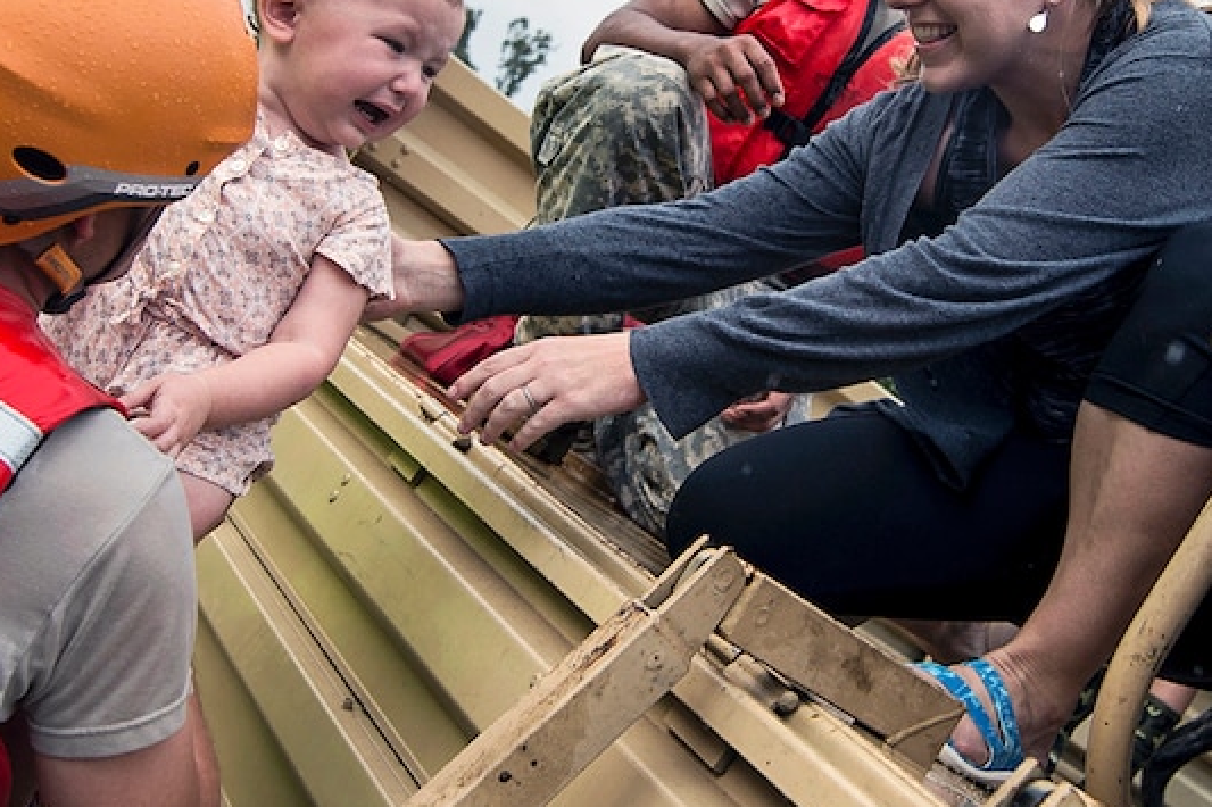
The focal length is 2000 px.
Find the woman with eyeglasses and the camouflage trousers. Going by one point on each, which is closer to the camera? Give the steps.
Woman with eyeglasses: at (960, 294), depth ≈ 158.8 cm
Camouflage trousers: at (631, 167), depth ≈ 225.3 cm
Compare the depths: 158.8 < 225.3
Answer: woman with eyeglasses
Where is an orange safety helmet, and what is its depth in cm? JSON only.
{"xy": [32, 62], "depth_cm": 99.7}
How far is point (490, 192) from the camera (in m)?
2.913
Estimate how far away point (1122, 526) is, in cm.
154.3
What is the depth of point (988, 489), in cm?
173.5
